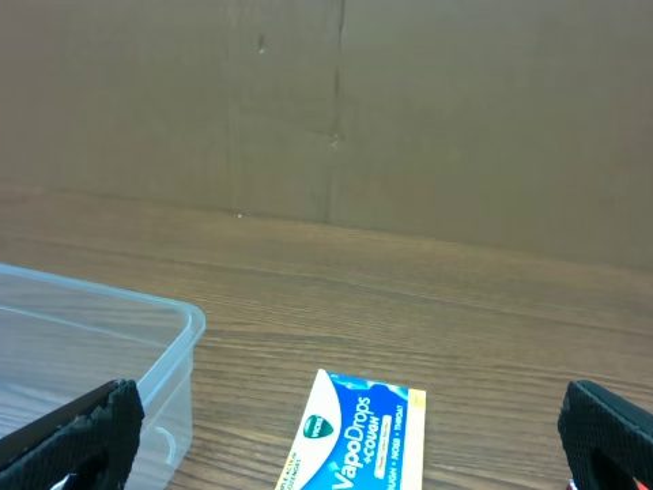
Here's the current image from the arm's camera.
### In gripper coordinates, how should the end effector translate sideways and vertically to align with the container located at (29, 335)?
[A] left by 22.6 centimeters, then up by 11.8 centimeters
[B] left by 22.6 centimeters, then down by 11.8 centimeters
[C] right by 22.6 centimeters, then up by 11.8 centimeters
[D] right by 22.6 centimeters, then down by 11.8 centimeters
B

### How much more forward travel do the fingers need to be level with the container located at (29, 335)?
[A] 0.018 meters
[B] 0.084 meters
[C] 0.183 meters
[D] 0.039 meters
C

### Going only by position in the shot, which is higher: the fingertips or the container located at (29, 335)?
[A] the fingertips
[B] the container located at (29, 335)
B

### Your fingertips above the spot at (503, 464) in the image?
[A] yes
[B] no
A

